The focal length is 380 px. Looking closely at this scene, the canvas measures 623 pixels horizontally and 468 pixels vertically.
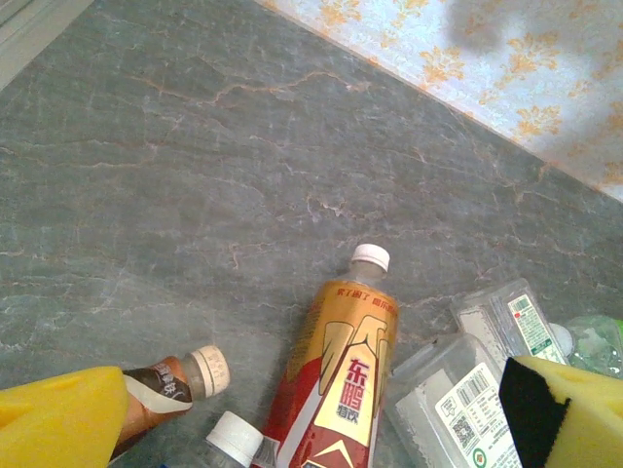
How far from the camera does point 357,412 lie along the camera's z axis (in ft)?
0.772

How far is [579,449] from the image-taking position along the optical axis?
0.211 feet

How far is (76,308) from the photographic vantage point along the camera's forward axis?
0.265 m

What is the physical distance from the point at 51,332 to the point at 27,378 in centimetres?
3.0

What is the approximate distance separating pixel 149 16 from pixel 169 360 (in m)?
0.341

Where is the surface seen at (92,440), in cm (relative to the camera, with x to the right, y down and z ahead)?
(-4.8, 4.6, 8.4)

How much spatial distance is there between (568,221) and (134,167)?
501mm

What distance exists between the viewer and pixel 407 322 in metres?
0.347

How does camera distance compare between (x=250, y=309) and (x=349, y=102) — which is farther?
(x=349, y=102)

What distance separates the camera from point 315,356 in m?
0.253

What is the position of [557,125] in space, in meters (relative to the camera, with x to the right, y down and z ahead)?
(0.310, -0.136, 0.470)

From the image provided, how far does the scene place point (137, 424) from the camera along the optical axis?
8.55 inches

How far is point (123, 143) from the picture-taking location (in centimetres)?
32.3

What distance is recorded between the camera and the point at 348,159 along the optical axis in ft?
1.305

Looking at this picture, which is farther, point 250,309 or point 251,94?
point 251,94

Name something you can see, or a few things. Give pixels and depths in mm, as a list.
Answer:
- brown bottle (161, 385): 230 mm
- gold-and-red bottle (341, 370): 242 mm

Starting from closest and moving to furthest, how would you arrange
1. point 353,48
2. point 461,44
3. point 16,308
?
point 16,308 → point 461,44 → point 353,48
